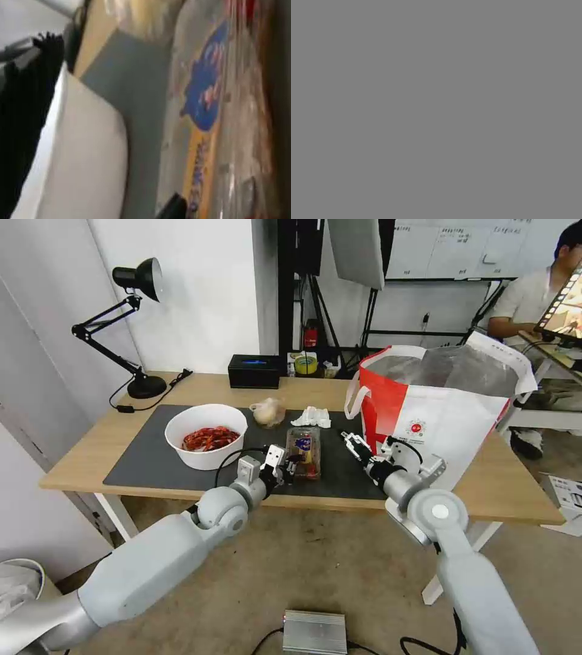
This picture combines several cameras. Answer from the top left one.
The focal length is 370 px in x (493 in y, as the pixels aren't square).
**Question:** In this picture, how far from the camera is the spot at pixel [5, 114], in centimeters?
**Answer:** 9.3 cm or so.

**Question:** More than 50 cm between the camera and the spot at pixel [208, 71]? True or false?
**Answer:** false

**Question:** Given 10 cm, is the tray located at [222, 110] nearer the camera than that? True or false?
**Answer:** false

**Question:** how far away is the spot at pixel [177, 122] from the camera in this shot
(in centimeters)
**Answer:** 26.5 cm.

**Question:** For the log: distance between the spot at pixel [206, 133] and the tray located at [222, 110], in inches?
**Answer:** About 0.6 in apart.

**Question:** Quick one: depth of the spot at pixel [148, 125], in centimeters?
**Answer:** The camera is 39.3 cm from the spot at pixel [148, 125].

